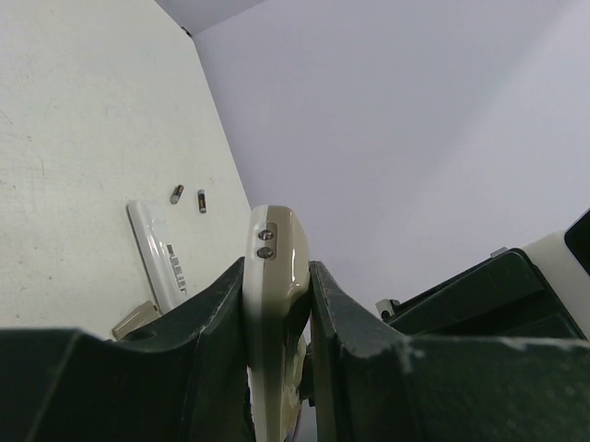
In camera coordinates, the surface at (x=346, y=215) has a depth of 844 millimeters.
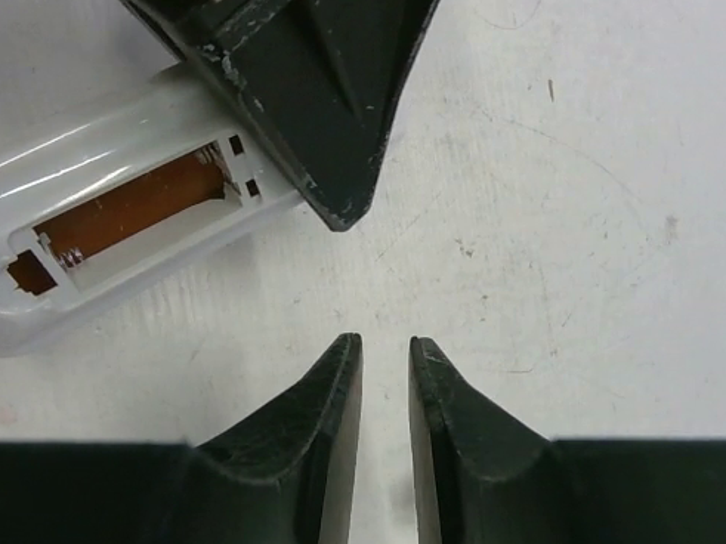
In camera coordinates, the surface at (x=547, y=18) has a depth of 323 millimeters.
